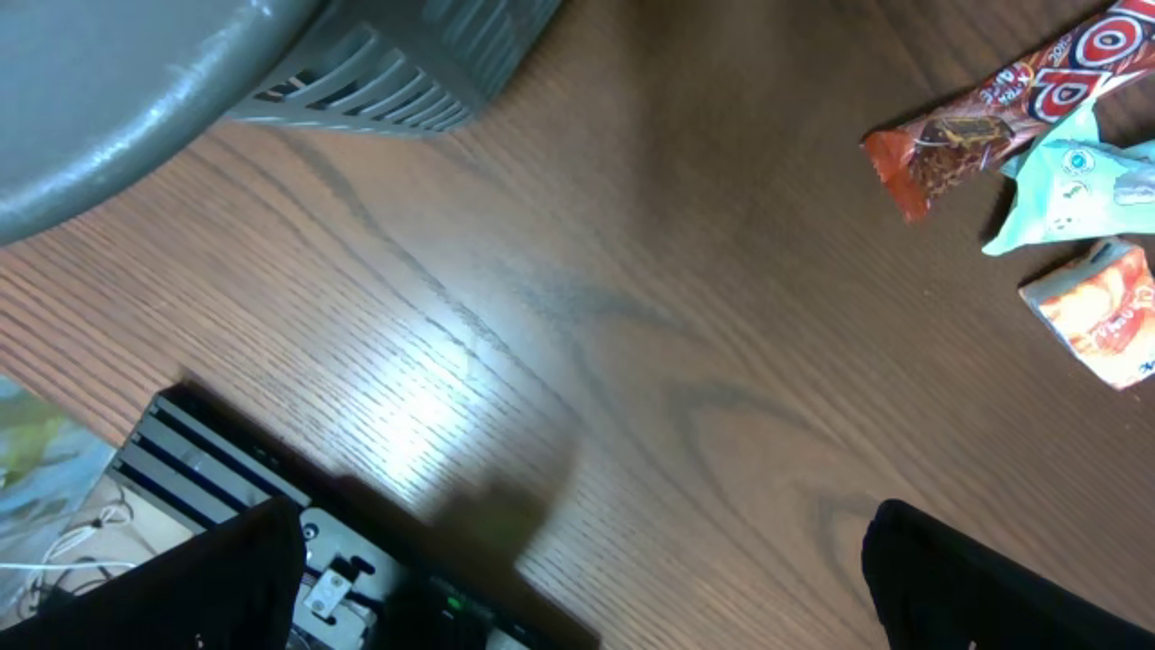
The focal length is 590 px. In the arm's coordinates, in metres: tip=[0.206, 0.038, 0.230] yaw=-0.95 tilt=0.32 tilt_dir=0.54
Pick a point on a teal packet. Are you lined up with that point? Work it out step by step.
Teal packet: at (1085, 199)
Going straight down, the gripper lands at: (569, 326)
Offset right in the picture ≈ 0.251 m
Offset up in the picture ≈ 0.071 m
Picture right, in the arm's axes = (cos(yaw), sin(yaw)) = (cos(-0.95), sin(-0.95)) = (0.582, -0.813)
Picture up, in the arm's axes = (-sin(yaw), cos(yaw)) = (0.813, 0.582)
Move = offset right × picture right + offset up × picture up = 0.251 × (0.582, -0.813) + 0.071 × (0.813, 0.582) = (0.204, -0.163) m
Target = tip + move = (0.206, 0.038) + (0.204, -0.163) = (0.410, -0.125) m
Distance to move = √(0.204² + (-0.163)²) = 0.261 m
Lined up (within 0.02 m)? 0.261 ≥ 0.02, so no
